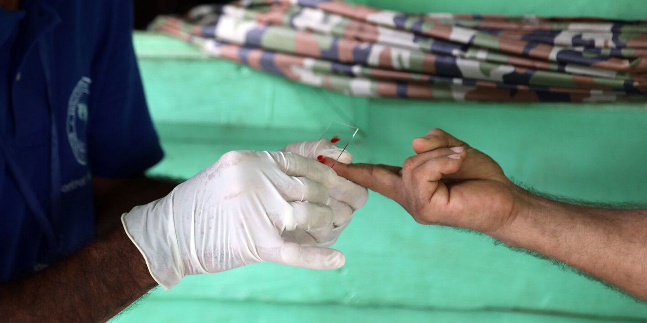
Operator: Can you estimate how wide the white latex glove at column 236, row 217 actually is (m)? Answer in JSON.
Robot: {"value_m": 0.096}
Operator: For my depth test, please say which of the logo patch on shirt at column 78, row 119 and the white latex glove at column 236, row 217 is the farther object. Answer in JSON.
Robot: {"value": "logo patch on shirt"}
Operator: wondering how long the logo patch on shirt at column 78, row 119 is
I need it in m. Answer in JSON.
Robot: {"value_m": 0.089}
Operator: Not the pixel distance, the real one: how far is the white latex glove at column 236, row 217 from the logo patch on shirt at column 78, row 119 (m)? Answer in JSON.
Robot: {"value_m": 0.257}
